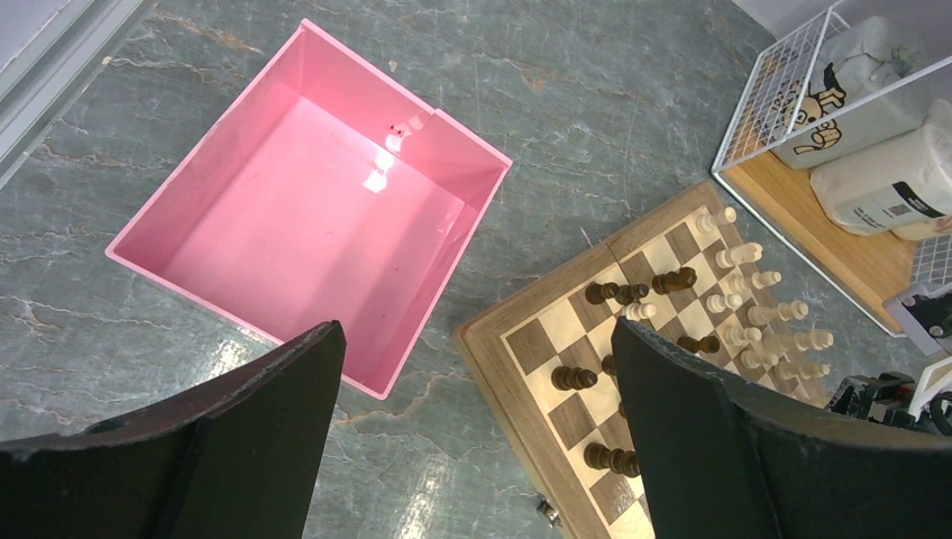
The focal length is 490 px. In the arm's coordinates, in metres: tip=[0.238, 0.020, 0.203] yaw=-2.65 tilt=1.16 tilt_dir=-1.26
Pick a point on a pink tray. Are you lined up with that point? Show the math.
Pink tray: at (305, 225)
Spot straight below the gripper: (386, 360)
Gap right in the picture: about -0.050 m
Gap up in the picture: about 0.091 m
Picture right, in the arm's axes = (cos(yaw), sin(yaw)) = (cos(-2.65), sin(-2.65)) = (-0.882, -0.472)
Picture up, in the arm's axes = (-sin(yaw), cos(yaw)) = (0.472, -0.882)
Move = gap right * picture right + gap up * picture up = -0.050 * (-0.882, -0.472) + 0.091 * (0.472, -0.882) = (0.087, -0.057) m
New position = tip + move = (0.238, 0.020) + (0.087, -0.057) = (0.325, -0.037) m
Distance to move = sqrt(0.087^2 + (-0.057)^2) = 0.104 m
Lined up (within 0.02 m)? 0.104 >= 0.02, so no
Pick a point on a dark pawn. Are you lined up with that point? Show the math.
Dark pawn: at (569, 376)
Spot straight below the gripper: (386, 360)
Gap right in the picture: about 0.124 m
Gap up in the picture: about -0.008 m
Picture right, in the arm's axes = (cos(yaw), sin(yaw)) = (cos(-2.65), sin(-2.65)) = (-0.882, -0.472)
Picture up, in the arm's axes = (-sin(yaw), cos(yaw)) = (0.472, -0.882)
Move = gap right * picture right + gap up * picture up = 0.124 * (-0.882, -0.472) + (-0.008) * (0.472, -0.882) = (-0.113, -0.051) m
New position = tip + move = (0.238, 0.020) + (-0.113, -0.051) = (0.125, -0.031) m
Distance to move = sqrt((-0.113)^2 + (-0.051)^2) = 0.124 m
Lined up (within 0.02 m)? 0.124 >= 0.02, so no
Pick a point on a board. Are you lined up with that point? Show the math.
Board: at (540, 331)
Spot straight below the gripper: (386, 360)
Gap right in the picture: about 0.115 m
Gap up in the picture: about 0.024 m
Picture right, in the arm's axes = (cos(yaw), sin(yaw)) = (cos(-2.65), sin(-2.65)) = (-0.882, -0.472)
Picture up, in the arm's axes = (-sin(yaw), cos(yaw)) = (0.472, -0.882)
Move = gap right * picture right + gap up * picture up = 0.115 * (-0.882, -0.472) + 0.024 * (0.472, -0.882) = (-0.090, -0.075) m
New position = tip + move = (0.238, 0.020) + (-0.090, -0.075) = (0.148, -0.055) m
Distance to move = sqrt((-0.090)^2 + (-0.075)^2) = 0.117 m
Lined up (within 0.02 m)? 0.117 >= 0.02, so no
